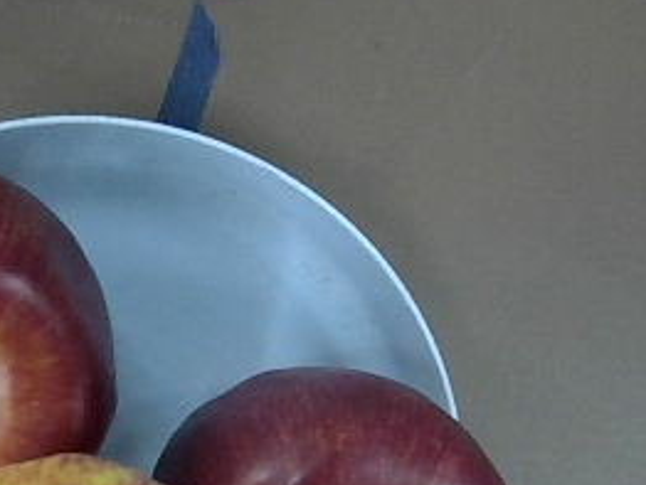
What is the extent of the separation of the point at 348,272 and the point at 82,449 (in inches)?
3.35

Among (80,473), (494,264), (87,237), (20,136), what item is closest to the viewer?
(80,473)

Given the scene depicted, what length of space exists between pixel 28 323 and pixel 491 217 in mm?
132

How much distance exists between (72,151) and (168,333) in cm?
5.1

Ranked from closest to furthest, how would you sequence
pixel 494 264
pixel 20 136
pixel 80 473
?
1. pixel 80 473
2. pixel 20 136
3. pixel 494 264

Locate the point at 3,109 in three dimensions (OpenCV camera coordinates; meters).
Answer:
(-0.074, -0.031, 0.265)

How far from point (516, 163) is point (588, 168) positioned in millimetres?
18

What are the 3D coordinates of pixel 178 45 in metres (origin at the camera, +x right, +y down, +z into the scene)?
(-0.034, -0.046, 0.272)

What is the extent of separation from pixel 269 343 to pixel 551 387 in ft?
0.25

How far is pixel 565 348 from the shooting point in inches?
11.92

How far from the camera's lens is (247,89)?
277mm

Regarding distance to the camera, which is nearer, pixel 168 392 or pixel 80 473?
pixel 80 473

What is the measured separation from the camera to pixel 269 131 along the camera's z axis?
10.99 inches

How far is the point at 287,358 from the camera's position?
281 millimetres

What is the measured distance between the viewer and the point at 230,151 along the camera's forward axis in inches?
10.18

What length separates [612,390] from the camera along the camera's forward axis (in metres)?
0.31

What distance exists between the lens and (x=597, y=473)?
309 mm

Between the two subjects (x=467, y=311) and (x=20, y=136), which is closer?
(x=20, y=136)

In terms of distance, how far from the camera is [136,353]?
275 mm

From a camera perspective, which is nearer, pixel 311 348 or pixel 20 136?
pixel 20 136

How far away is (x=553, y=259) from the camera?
0.30 meters

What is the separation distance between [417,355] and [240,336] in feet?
0.14

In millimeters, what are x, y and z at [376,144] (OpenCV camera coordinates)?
(12, -23, 286)
